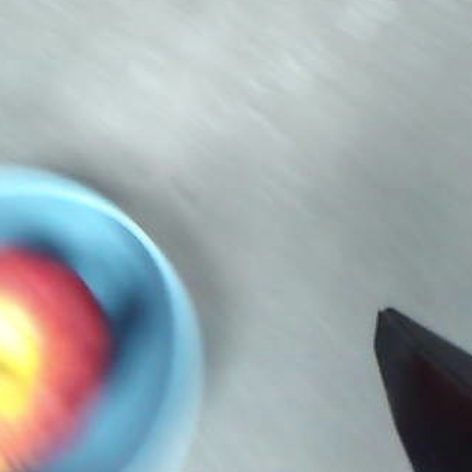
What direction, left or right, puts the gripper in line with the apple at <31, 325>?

Left.

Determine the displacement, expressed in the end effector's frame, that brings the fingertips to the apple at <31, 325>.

0.04 metres left, then 0.04 metres down, then 0.06 metres forward.

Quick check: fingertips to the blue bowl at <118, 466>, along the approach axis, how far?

0.06 metres.

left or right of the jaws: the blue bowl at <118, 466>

Left.

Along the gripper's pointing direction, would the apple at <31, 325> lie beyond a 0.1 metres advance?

No.

